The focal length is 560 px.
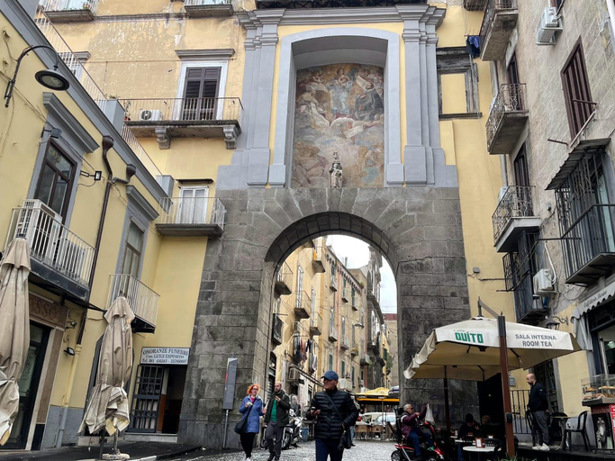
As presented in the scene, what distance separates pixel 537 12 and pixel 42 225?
1223cm

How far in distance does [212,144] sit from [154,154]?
6.71 feet

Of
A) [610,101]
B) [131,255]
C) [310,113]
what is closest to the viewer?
[610,101]

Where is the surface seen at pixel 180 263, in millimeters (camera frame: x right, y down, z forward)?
(-3952, 1024, 17465)

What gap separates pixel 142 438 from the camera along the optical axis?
15518mm

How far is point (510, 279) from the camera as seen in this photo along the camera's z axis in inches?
623

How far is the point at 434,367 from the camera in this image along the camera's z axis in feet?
40.1

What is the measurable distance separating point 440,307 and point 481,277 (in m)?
1.59

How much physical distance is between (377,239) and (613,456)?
1132 cm

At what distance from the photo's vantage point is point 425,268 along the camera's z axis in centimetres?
1646

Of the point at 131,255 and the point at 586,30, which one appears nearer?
the point at 586,30

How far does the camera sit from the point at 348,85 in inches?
808

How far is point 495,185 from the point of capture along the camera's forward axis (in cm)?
1737

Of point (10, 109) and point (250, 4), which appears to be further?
point (250, 4)

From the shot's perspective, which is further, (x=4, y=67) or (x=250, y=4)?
(x=250, y=4)

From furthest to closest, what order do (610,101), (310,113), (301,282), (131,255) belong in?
(301,282) > (310,113) > (131,255) > (610,101)

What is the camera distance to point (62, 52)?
15.2 m

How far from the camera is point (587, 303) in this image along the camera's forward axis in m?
10.3

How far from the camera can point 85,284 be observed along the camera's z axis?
12464mm

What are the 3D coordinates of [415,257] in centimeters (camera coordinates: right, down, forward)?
(325, 80, 1666)

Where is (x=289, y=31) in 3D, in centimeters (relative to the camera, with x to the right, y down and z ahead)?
(-64, -713, 2004)

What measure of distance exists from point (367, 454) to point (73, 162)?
34.1ft

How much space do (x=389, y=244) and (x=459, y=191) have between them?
276 centimetres
